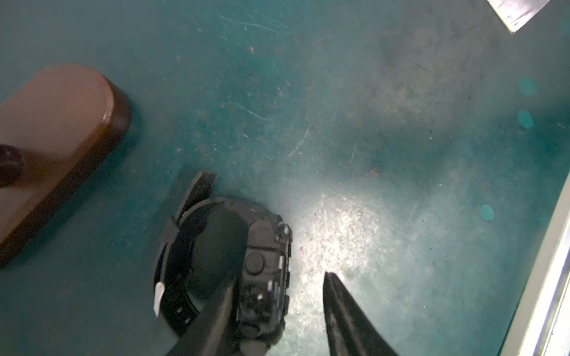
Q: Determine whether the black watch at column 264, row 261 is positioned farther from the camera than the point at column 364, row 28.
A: Nope.
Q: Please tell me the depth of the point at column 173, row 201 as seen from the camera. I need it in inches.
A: 4.8
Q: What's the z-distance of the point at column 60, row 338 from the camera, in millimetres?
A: 107
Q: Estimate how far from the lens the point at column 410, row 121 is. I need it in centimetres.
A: 15.1
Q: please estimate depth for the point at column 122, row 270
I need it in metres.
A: 0.114
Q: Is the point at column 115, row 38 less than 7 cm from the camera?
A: Nope.
